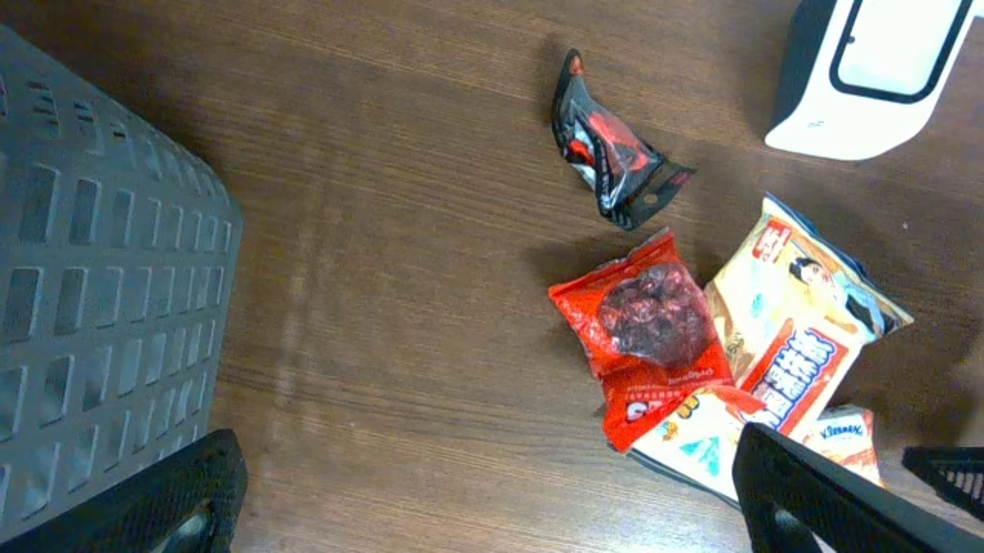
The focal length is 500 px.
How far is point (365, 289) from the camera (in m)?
0.390
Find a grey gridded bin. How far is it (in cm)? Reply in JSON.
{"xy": [93, 277], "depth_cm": 21.0}
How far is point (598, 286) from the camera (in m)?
0.358
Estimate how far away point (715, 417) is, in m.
0.361
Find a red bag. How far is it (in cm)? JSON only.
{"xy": [646, 331], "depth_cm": 34.4}
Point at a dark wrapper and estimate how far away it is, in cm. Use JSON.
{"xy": [615, 146], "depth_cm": 36.9}
